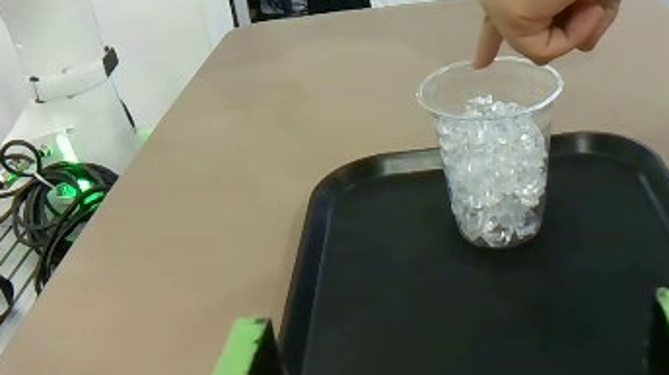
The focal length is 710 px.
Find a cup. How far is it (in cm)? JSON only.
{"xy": [491, 152], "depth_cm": 40.5}
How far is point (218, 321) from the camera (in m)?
0.41
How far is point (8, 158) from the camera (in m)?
0.75
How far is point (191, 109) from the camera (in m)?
0.74
